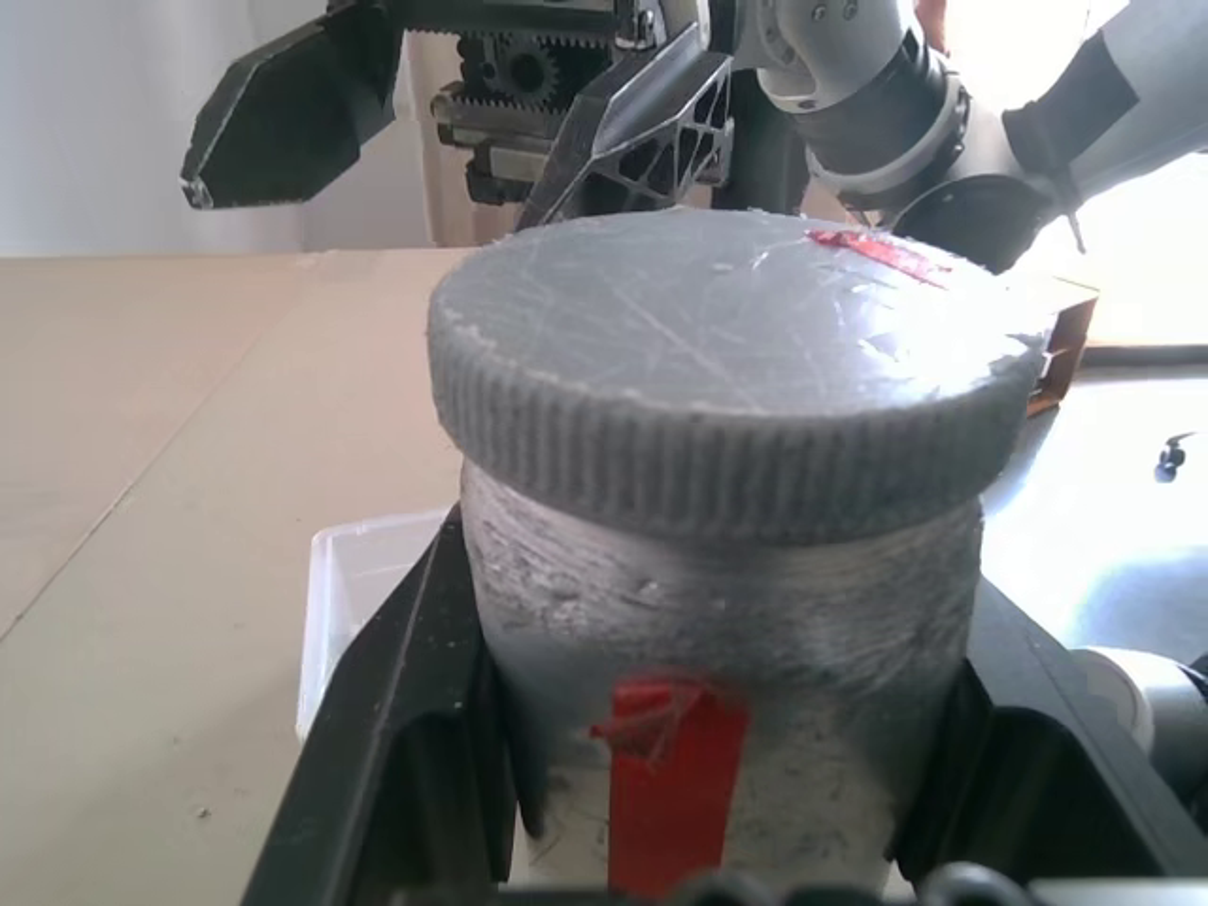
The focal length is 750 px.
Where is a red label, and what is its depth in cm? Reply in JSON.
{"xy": [669, 765], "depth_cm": 5.9}
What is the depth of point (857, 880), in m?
0.069
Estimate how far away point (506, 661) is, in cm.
6.3
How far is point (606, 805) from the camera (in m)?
0.063
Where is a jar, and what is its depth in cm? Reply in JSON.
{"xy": [754, 603], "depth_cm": 5.4}
